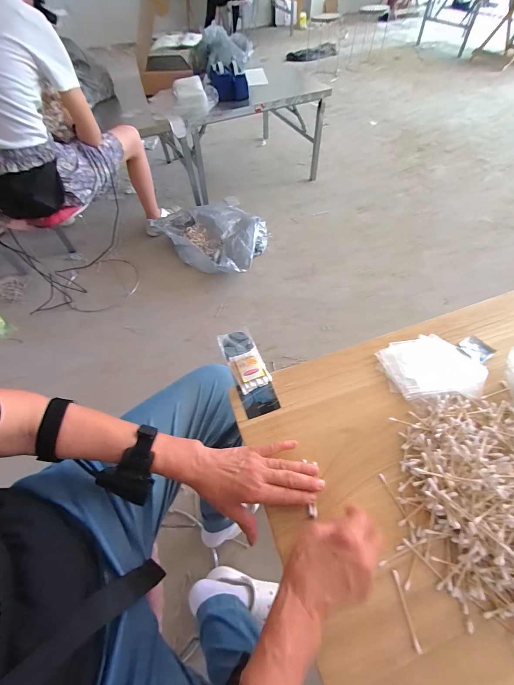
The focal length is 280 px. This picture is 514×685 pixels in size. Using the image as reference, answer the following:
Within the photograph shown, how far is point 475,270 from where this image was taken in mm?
1308

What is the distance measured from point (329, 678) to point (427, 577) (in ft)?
0.514

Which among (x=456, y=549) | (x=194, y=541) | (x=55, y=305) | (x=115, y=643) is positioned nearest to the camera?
(x=115, y=643)

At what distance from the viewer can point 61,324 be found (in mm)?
1253

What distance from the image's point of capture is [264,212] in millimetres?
1615

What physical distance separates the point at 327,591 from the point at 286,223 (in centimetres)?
162.6

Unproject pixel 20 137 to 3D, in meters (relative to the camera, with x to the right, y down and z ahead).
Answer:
(-0.642, -0.557, 0.768)

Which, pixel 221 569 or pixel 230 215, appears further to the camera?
pixel 230 215

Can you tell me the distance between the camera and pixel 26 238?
4.467ft

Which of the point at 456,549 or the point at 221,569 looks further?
the point at 221,569

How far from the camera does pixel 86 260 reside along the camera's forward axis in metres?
1.463

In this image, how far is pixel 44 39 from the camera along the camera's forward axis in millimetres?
750

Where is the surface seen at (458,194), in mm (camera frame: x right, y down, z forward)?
(1154, -849, 1617)

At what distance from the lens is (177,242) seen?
1.404m

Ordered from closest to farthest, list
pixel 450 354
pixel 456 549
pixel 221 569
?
pixel 456 549, pixel 450 354, pixel 221 569

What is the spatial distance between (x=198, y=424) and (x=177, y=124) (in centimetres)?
137.1

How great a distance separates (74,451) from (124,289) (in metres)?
1.171

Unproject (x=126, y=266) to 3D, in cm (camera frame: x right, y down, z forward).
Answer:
(-66.6, -39.0, 144.1)

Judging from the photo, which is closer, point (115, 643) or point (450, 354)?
point (115, 643)

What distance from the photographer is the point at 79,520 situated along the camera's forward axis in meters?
0.344

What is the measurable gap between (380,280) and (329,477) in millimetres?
1143

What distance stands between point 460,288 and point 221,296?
1075 mm

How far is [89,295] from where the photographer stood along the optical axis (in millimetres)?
1315
